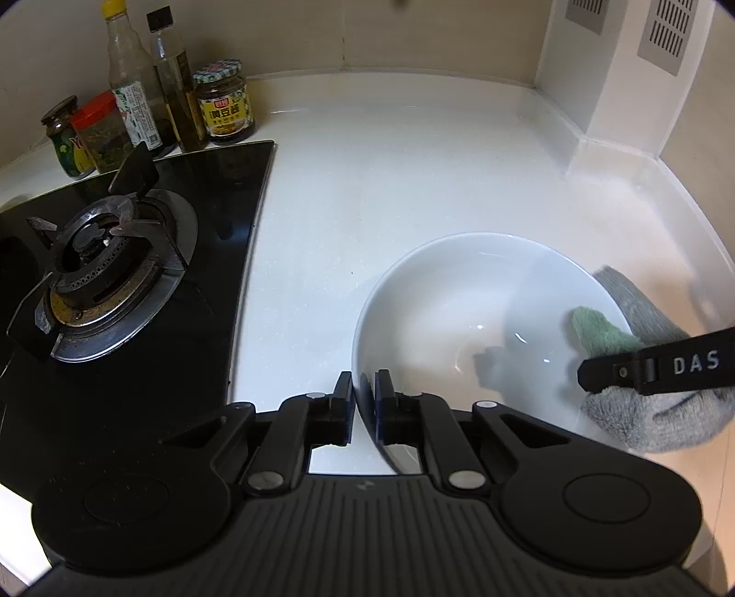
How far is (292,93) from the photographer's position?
0.377 meters

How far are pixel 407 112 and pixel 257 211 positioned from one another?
245 millimetres

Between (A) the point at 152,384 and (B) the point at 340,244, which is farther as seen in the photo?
(B) the point at 340,244

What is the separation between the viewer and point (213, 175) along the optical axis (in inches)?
12.37

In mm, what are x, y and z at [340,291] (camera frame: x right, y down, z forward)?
(-21, -6, 245)

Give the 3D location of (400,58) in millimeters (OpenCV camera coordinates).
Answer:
(40, -305, 354)

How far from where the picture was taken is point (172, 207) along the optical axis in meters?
0.281

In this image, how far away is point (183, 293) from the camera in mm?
234

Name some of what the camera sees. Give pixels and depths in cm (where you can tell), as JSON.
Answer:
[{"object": "black gas hob", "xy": [138, 285], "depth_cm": 22.2}, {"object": "white boxed column", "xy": [620, 69]}, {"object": "white bowl", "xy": [441, 312], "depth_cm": 19.7}, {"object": "burner", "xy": [101, 271], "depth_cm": 19.9}]

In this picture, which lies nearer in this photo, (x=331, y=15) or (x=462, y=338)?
(x=462, y=338)

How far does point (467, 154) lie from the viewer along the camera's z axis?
1.132 ft

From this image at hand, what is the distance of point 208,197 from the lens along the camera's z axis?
0.296m

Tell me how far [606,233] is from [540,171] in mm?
105

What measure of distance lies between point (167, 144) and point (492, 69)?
433mm

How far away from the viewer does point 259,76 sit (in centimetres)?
35.5

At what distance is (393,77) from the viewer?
0.369m

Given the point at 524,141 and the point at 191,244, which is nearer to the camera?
the point at 191,244

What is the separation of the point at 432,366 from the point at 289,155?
0.885 feet
